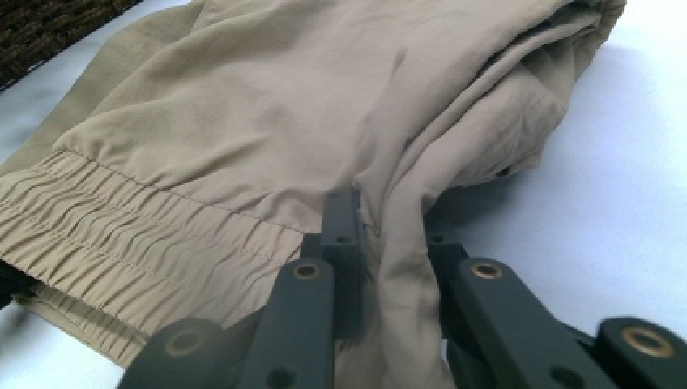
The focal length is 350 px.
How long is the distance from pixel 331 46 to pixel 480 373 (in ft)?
0.599

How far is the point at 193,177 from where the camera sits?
163mm

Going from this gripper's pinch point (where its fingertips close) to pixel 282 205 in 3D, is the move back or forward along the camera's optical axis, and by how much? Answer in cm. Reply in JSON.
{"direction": "forward", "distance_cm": 2.6}

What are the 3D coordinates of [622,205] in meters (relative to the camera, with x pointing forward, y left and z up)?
(0.132, -0.106, -0.004)

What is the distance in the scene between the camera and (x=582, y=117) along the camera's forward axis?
0.158 m

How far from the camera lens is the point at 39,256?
14.0cm

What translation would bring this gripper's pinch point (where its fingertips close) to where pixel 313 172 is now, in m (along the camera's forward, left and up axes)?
(0.037, 0.021, 0.016)

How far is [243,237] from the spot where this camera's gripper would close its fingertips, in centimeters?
4.9

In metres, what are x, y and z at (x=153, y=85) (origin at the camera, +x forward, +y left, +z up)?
(0.202, 0.109, 0.063)

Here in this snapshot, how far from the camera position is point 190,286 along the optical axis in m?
0.119

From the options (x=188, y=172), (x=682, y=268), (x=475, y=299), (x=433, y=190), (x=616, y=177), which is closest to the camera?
(x=475, y=299)

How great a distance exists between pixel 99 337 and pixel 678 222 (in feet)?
0.696

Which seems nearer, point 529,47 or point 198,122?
point 529,47

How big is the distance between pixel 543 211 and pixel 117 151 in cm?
19.9

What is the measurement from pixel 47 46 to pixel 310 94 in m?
0.259

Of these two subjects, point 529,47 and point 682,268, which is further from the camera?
point 682,268

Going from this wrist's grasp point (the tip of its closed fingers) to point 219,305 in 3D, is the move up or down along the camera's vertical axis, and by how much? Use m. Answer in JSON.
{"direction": "down", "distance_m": 0.028}

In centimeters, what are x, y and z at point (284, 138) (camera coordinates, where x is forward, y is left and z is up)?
(16.8, 2.8, 2.6)

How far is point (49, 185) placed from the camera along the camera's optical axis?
17.0cm

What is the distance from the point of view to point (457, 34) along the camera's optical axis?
10.2 centimetres

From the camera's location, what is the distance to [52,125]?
20.8 cm

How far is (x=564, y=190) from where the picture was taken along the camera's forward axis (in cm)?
14.0

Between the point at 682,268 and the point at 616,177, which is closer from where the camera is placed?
the point at 682,268

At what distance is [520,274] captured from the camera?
0.412 feet

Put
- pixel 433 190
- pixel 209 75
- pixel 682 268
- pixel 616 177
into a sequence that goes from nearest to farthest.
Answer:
pixel 433 190, pixel 682 268, pixel 616 177, pixel 209 75

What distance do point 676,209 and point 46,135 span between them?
0.305 meters

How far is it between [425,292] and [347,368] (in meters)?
0.026
